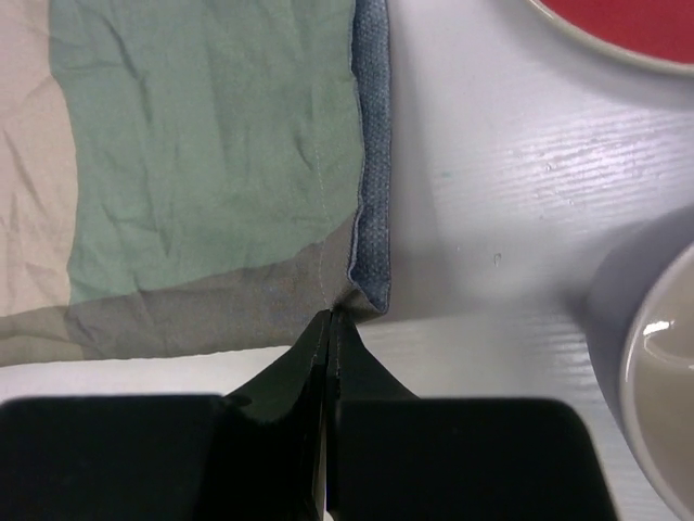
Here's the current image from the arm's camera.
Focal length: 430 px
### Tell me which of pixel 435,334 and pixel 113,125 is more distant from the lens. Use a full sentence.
Of pixel 435,334 and pixel 113,125, the one sitting further away is pixel 113,125.

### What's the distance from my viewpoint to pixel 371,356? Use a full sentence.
By my estimate, pixel 371,356 is 10.0 cm from the camera.

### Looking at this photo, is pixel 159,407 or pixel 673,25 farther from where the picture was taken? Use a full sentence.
Comparing pixel 673,25 and pixel 159,407, the more distant object is pixel 673,25.

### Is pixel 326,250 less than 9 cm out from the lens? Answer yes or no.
no

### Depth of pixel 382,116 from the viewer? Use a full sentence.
Pixel 382,116 sits 19.7 cm from the camera.

